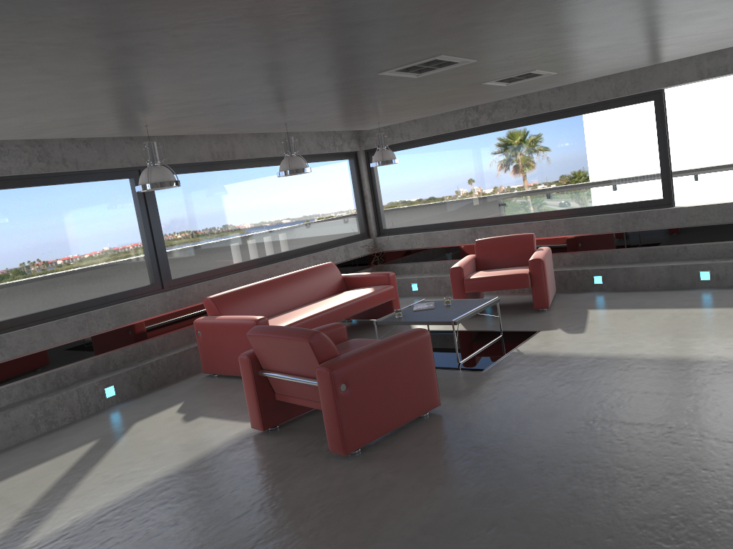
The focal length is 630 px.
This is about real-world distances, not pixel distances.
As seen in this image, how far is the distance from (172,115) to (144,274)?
108 inches

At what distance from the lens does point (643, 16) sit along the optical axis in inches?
168

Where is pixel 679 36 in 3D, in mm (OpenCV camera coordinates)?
(2609, -1989, 5288)

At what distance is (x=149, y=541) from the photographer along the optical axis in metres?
3.63

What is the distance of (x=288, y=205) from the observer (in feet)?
31.0

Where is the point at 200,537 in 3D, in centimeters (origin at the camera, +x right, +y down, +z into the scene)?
(-94, 149, 359)

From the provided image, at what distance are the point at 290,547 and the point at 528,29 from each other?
11.3ft

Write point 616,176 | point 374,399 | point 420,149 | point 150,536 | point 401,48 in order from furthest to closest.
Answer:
point 420,149 > point 616,176 > point 374,399 > point 401,48 > point 150,536

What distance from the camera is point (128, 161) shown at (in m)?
7.20

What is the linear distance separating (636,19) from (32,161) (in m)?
5.59

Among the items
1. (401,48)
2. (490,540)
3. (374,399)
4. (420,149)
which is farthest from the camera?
(420,149)

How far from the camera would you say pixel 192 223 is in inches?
317

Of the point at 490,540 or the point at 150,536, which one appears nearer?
the point at 490,540

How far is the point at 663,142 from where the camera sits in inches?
318

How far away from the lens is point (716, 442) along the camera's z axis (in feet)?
12.3

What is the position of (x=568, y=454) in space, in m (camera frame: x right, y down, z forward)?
(1.24, 1.10, 3.90)

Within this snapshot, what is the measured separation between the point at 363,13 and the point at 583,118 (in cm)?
631

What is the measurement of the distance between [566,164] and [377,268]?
3.61 m

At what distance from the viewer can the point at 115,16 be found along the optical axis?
262 cm

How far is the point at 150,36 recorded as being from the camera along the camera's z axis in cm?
297

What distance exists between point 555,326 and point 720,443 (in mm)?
3260

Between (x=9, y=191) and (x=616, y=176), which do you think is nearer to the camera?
(x=9, y=191)

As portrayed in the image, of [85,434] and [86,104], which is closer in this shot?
[86,104]
